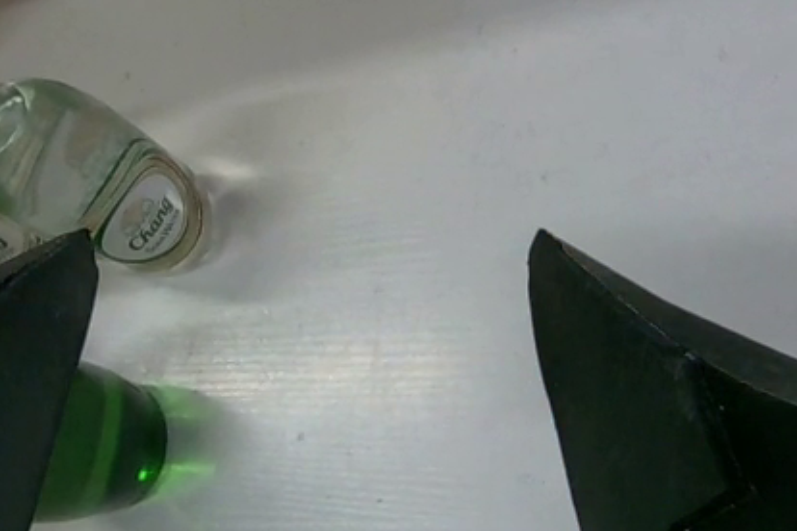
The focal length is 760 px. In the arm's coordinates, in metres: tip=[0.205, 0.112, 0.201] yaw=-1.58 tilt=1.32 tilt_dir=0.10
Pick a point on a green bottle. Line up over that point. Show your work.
Green bottle: at (108, 462)
Spot straight below the gripper: (502, 387)
Gap right in the image ~ -0.161 m
Gap up in the image ~ -0.030 m
Image right, in the arm's axes = (cos(yaw), sin(yaw)) = (cos(-1.58), sin(-1.58)) = (-0.009, -1.000)
Image up, in the arm's axes = (-sin(yaw), cos(yaw)) = (1.000, -0.009)
Move = gap right * image right + gap up * image up = -0.161 * (-0.009, -1.000) + (-0.030) * (1.000, -0.009) = (-0.029, 0.161) m
New position = tip + move = (0.205, 0.112) + (-0.029, 0.161) = (0.176, 0.273) m
Distance to move = sqrt((-0.029)**2 + 0.161**2) = 0.164 m
Already lined up (within 0.02 m)? 0.164 >= 0.02, so no
